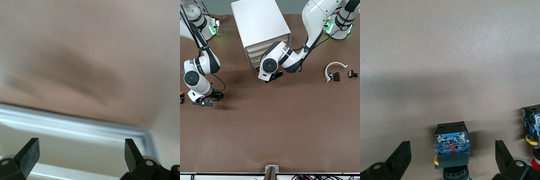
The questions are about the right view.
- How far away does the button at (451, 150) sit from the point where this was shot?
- About 15 centimeters
